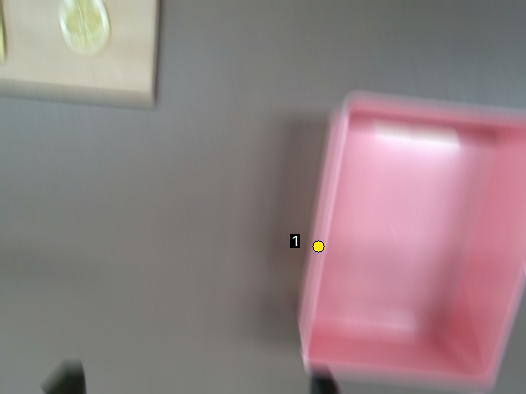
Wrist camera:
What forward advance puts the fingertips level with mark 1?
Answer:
0.304 m
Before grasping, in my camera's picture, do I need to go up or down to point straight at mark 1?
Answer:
Up
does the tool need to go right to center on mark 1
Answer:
Yep
